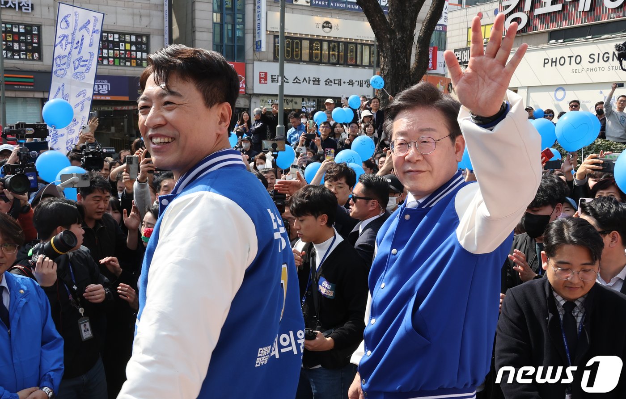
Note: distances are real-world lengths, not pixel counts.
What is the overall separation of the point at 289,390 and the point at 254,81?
94.0 ft

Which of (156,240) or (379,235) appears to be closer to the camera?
(156,240)

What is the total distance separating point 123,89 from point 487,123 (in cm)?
2641

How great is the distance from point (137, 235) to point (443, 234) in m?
3.51

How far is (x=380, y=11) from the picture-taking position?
863 cm

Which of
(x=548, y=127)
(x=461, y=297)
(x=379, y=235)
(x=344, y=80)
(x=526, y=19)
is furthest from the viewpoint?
(x=344, y=80)

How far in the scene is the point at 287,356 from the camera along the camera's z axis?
164cm

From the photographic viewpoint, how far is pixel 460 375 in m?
1.99

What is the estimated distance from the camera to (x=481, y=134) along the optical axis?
1595 millimetres

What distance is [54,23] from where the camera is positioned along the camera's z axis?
24.1 m

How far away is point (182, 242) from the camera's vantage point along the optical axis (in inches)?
51.1

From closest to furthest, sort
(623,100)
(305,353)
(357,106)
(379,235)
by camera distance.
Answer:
(379,235) → (305,353) → (623,100) → (357,106)

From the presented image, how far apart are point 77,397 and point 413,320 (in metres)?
2.45

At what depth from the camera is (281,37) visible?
49.5 ft

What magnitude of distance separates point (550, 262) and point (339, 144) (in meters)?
8.98

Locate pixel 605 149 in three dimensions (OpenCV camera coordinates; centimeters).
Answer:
(505, -86, 953)

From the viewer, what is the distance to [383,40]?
8766mm

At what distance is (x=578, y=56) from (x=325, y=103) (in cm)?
1216

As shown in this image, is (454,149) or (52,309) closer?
(454,149)

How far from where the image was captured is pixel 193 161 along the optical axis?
1643 mm

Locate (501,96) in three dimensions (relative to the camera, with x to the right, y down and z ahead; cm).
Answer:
(53, -29, 154)

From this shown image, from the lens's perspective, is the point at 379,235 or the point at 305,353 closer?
the point at 379,235

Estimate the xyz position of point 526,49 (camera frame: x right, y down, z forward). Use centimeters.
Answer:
(58, -41, 150)
